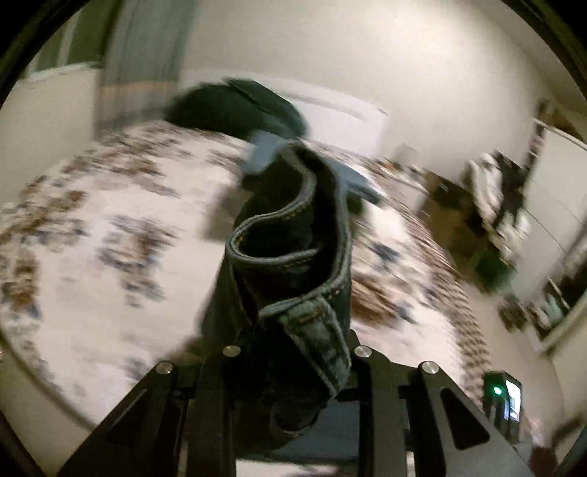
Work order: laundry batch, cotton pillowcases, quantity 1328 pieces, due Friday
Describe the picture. A black gripper holds up a piece of dark fabric in front of a bed, with more clothing lying on the bed and other items blurred along the right side.
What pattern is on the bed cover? Brown and grey flowers on white
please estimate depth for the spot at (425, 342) The range from the camera to the spot at (425, 342) is 0.44 metres.
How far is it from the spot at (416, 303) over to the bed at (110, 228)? Going straight from the spot at (416, 303) to the bed at (110, 228) covers 0.83 metres.
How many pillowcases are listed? The work order lists 1328 pieces.
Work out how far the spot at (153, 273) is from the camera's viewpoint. The distance from the camera to the spot at (153, 273) is 0.39 metres.
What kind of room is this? It looks like a bedroom.
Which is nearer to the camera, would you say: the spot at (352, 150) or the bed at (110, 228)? Between the spot at (352, 150) and the bed at (110, 228), the one closer to the camera is the bed at (110, 228).
